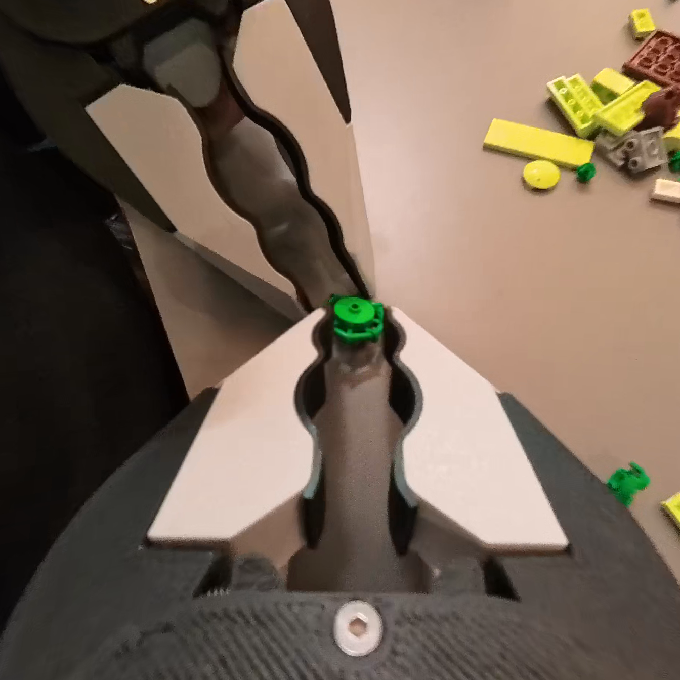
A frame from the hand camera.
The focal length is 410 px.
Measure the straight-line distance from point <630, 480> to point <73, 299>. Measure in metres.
Around 0.225 m.
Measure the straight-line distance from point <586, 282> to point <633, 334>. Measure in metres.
Around 0.027 m.
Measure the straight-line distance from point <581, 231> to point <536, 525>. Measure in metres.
Around 0.154 m.
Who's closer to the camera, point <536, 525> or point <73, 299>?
Point <536, 525>.
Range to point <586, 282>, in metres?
Around 0.165 m.
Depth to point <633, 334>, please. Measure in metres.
Around 0.155 m.
